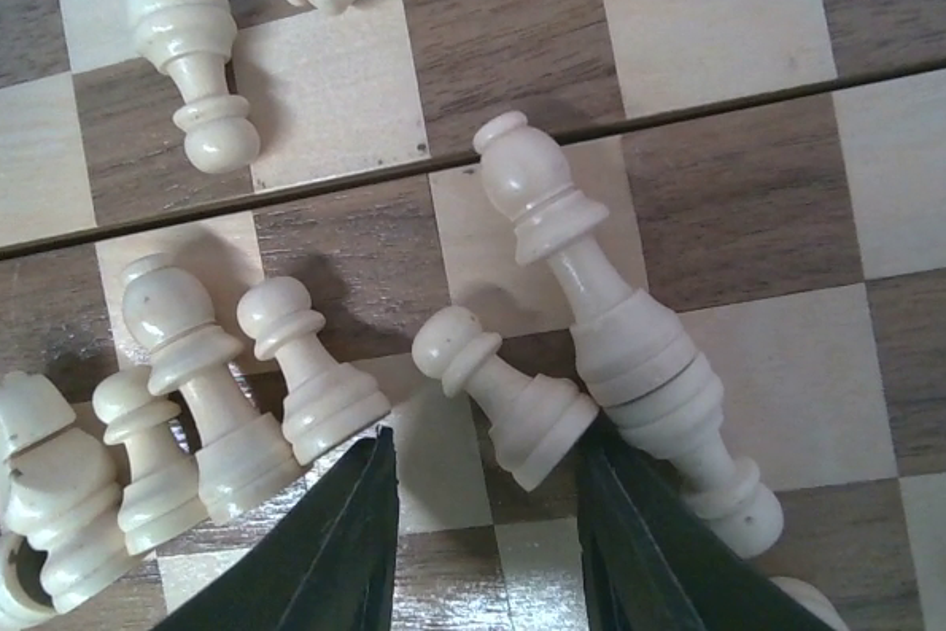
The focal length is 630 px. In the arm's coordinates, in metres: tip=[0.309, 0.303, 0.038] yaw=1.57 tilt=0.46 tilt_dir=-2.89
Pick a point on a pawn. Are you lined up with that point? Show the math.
Pawn: at (541, 415)
Spot straight below the gripper: (490, 458)
Offset right in the picture ~ 0.009 m
Offset up in the picture ~ 0.011 m
Picture right, in the arm's axes = (cos(yaw), sin(yaw)) = (cos(1.57), sin(1.57)) = (0.001, 1.000)
Picture up, in the arm's axes = (-sin(yaw), cos(yaw)) = (-1.000, 0.001)
Move = offset right * picture right + offset up * picture up = 0.009 * (0.001, 1.000) + 0.011 * (-1.000, 0.001) = (-0.011, 0.009) m
Target = tip + move = (0.309, 0.303) + (-0.011, 0.009) = (0.298, 0.312) m
Distance to move = sqrt((-0.011)**2 + 0.009**2) = 0.014 m
Lined up (within 0.02 m)? 0.014 < 0.02, so yes
